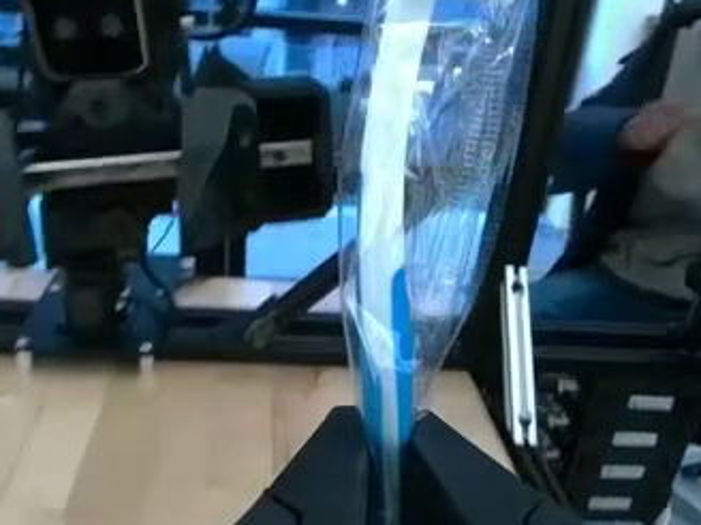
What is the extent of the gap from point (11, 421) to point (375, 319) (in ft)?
1.699

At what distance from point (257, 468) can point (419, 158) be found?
1.463 ft

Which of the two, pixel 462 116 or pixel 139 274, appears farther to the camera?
pixel 139 274

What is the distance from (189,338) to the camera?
625mm

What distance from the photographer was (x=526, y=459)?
54.8cm

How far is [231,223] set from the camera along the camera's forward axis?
0.255 metres

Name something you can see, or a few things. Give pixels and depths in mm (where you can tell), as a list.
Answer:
- clear wrapper (377,430)
- wrapped blue toothbrush (387,312): 95 mm

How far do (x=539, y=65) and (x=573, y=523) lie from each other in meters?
0.526

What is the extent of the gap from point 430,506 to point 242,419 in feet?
1.636

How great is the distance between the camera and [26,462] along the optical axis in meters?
0.481

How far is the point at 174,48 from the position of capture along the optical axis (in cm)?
29.0

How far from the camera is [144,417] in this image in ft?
1.792

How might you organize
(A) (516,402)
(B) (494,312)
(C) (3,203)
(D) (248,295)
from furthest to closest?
(D) (248,295)
(B) (494,312)
(A) (516,402)
(C) (3,203)

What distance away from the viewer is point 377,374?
0.313 feet

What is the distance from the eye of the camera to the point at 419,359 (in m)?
0.100

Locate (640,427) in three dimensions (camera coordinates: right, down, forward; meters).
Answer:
(0.289, 0.167, 0.695)

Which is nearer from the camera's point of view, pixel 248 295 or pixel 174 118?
pixel 174 118

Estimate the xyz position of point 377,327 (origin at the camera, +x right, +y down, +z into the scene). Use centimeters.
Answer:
(0.4, 0.9, 9.6)
